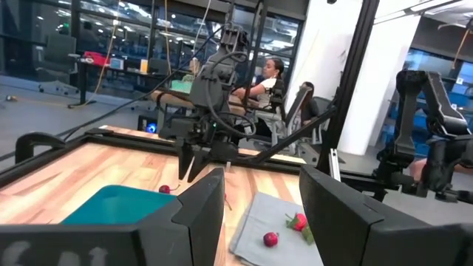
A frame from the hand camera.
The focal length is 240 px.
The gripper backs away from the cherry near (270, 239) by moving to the left.
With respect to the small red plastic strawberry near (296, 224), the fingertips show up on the left side of the frame.
